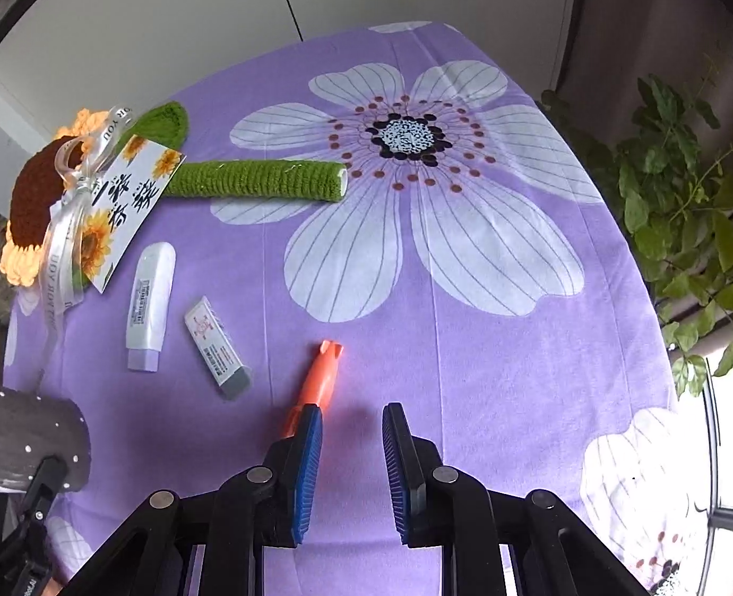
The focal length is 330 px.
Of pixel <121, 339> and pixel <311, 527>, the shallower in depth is pixel <311, 527>.
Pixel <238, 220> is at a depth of 0.19 m.
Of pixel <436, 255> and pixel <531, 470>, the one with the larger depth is pixel <436, 255>.
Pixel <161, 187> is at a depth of 0.18 m.
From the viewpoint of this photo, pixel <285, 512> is 0.07 m away.
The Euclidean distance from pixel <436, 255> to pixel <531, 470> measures 0.11 m.
